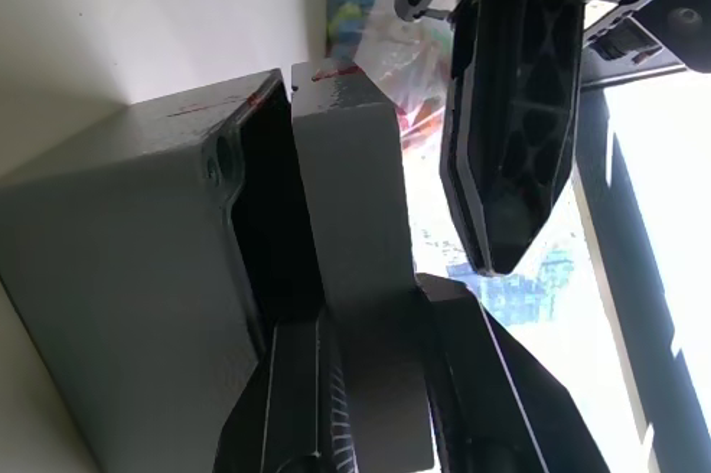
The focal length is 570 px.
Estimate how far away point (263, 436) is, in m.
0.068
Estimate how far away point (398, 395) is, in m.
0.098
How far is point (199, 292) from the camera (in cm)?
8.8
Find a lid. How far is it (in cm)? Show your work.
Position in the image: (358, 287)
Opposite edges: (322, 275), (412, 261)
Span in pixels = sqrt((412 - 322)^2 + (275 - 261)^2) = 91 px
Actual span ≈ 1.4 cm
Distance from the camera = focal length * actual span / span in pixels = 570 * 1.4 / 91 = 8.8 cm
